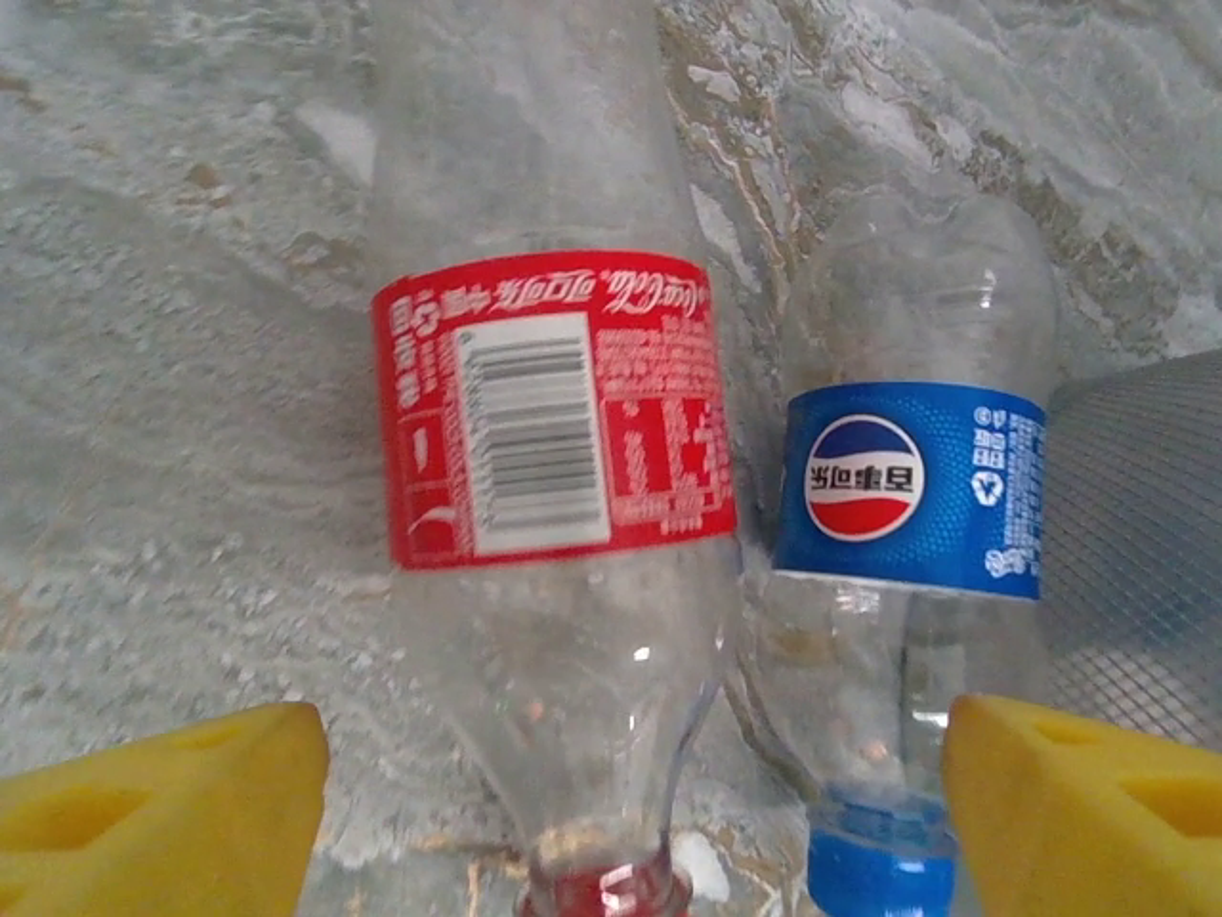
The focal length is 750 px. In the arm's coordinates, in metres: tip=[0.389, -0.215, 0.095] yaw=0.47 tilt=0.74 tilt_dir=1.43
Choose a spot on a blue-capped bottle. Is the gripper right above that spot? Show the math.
Blue-capped bottle: pixel (902, 593)
Spot straight below the gripper: (557, 708)
Gap right in the picture ≈ 0.077 m
Gap up in the picture ≈ 0.016 m
Picture right, in the arm's axes = (cos(yaw), sin(yaw)) = (cos(0.47), sin(0.47)) = (0.892, 0.453)
Picture up, in the arm's axes = (-sin(yaw), cos(yaw)) = (-0.453, 0.892)
Move = gap right × picture right + gap up × picture up = 0.077 × (0.892, 0.453) + 0.016 × (-0.453, 0.892) = (0.061, 0.049) m
Goal = tip + move = (0.389, -0.215) + (0.061, 0.049) = (0.450, -0.166) m
Distance to move = √(0.061² + 0.049²) = 0.078 m
Lined up (within 0.02 m)? 0.078 ≥ 0.02, so no
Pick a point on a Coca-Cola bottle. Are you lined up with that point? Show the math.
Coca-Cola bottle: pixel (562, 495)
Spot straight below the gripper: (557, 708)
Gap right in the picture ≈ -0.003 m
Gap up in the picture ≈ 0.032 m
Picture right, in the arm's axes = (cos(yaw), sin(yaw)) = (cos(0.47), sin(0.47)) = (0.892, 0.453)
Picture up, in the arm's axes = (-sin(yaw), cos(yaw)) = (-0.453, 0.892)
Move = gap right × picture right + gap up × picture up = -0.003 × (0.892, 0.453) + 0.032 × (-0.453, 0.892) = (-0.017, 0.027) m
Goal = tip + move = (0.389, -0.215) + (-0.017, 0.027) = (0.372, -0.188) m
Distance to move = √((-0.017)² + 0.027²) = 0.032 m
Lined up (within 0.02 m)? 0.032 ≥ 0.02, so no
